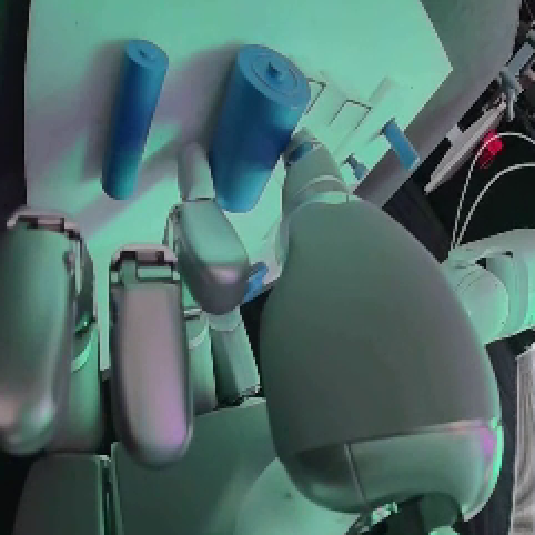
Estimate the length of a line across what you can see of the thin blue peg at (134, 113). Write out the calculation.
Actual size: about 4.8 cm
Edges: (118, 199), (148, 42)
Apparent size = sqrt((148 - 118)^2 + (199 - 42)^2) = 160 px
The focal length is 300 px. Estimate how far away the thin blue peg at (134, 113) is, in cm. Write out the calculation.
Distance from the camera = focal length * actual size / apparent size = 300 * 4.8 / 160 = 9.0 cm
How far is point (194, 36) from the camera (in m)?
0.098
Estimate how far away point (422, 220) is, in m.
2.134
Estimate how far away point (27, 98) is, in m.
0.073
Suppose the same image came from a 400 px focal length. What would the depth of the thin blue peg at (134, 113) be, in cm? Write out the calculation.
Distance from the camera = focal length * actual size / apparent size = 400 * 4.8 / 160 = 12.0 cm
